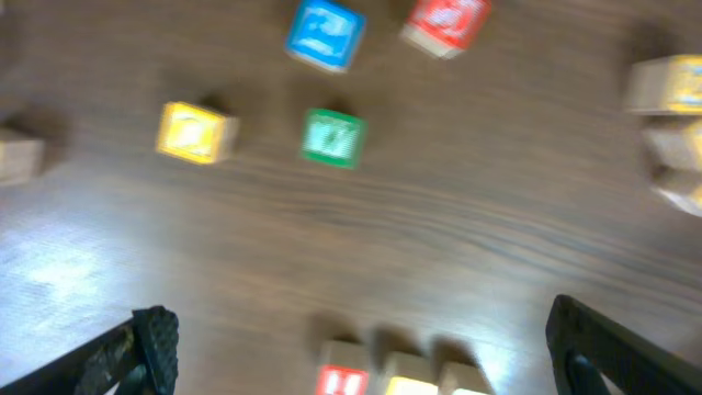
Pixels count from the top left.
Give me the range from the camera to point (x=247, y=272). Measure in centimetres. 26.6
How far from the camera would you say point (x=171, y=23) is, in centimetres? 23.0
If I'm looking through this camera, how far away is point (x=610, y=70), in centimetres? 23.5
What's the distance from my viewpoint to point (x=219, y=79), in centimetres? 23.7
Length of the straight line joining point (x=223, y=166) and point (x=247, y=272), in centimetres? 8.1
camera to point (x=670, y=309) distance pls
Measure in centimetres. 27.0
